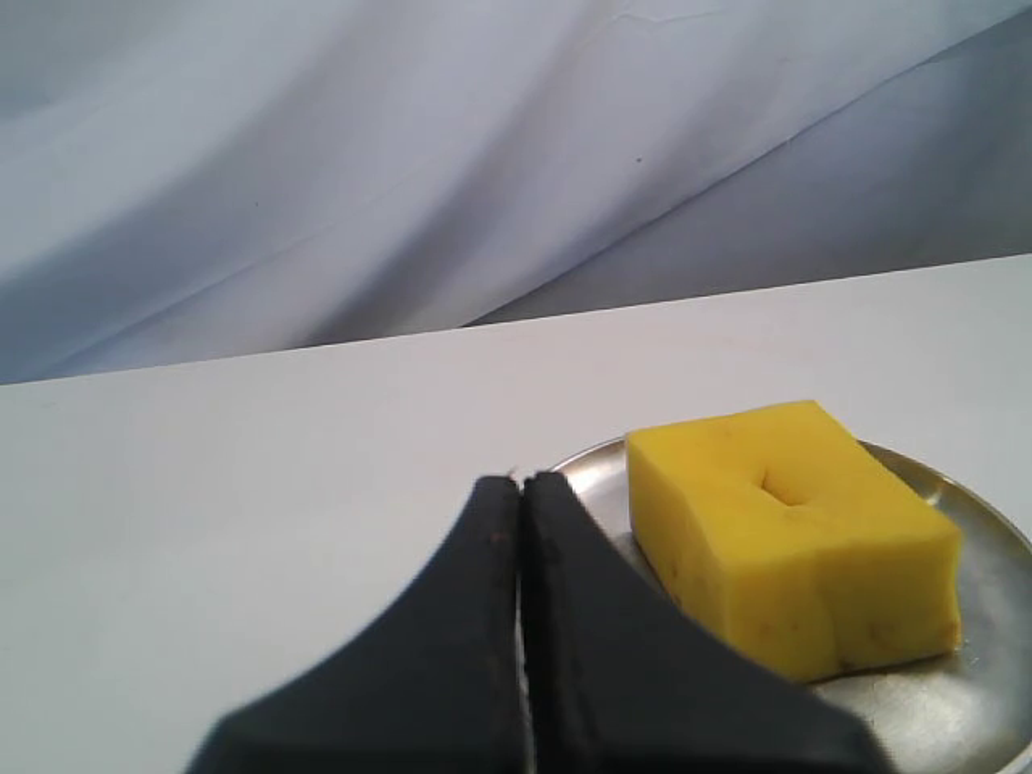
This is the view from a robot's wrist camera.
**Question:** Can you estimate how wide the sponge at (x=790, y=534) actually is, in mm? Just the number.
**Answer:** 96

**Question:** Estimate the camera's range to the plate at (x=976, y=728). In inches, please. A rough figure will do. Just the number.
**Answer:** 9

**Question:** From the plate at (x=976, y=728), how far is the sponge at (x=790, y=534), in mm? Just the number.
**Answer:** 71

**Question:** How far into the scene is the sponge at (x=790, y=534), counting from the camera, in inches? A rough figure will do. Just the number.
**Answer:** 9

